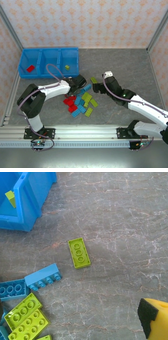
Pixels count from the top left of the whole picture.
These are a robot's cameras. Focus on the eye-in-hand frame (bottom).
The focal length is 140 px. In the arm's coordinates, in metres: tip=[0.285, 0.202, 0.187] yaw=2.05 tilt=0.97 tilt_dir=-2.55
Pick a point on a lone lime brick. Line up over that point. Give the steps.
Lone lime brick: pixel (79, 253)
Where the gripper would land: (86, 320)
Gap right in the picture ≈ -0.007 m
Gap up in the picture ≈ 0.126 m
Picture right, in the arm's axes = (cos(yaw), sin(yaw)) = (cos(2.05), sin(2.05)) = (-0.461, 0.887)
Picture up, in the arm's axes = (-sin(yaw), cos(yaw)) = (-0.887, -0.461)
Move = gap right × picture right + gap up × picture up = -0.007 × (-0.461, 0.887) + 0.126 × (-0.887, -0.461) = (-0.109, -0.064) m
New position = tip + move = (0.285, 0.202) + (-0.109, -0.064) = (0.176, 0.138) m
Distance to move = √((-0.109)² + (-0.064)²) = 0.126 m
Lined up already (within 0.02 m)? 0.126 ≥ 0.02, so no
